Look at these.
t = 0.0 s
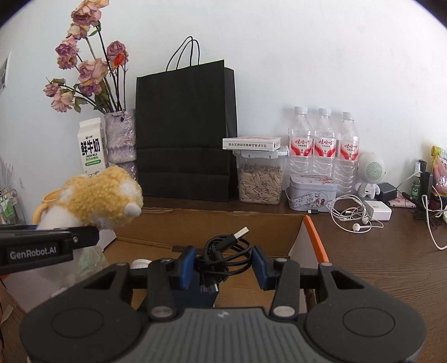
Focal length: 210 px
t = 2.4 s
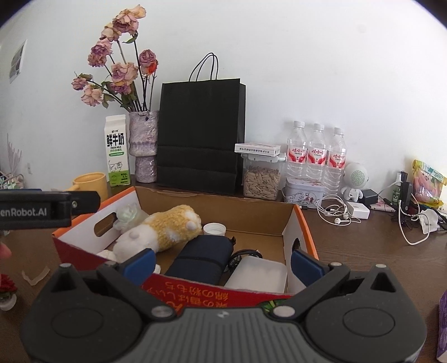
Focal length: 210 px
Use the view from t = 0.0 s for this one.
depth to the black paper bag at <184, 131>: 458mm.
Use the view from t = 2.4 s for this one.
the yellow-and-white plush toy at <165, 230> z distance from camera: 284mm.
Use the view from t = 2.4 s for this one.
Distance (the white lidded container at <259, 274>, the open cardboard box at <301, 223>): 109mm.
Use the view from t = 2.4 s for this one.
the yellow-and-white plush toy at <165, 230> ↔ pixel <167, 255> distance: 53mm.
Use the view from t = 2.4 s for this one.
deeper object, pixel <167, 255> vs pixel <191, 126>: Pixel <191, 126>.
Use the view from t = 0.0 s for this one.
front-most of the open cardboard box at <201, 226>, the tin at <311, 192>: The open cardboard box.
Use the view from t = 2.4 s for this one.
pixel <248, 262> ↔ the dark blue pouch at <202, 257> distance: 57mm.
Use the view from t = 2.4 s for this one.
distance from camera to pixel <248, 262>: 248mm.
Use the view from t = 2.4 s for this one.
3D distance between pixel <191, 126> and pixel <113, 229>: 364mm.
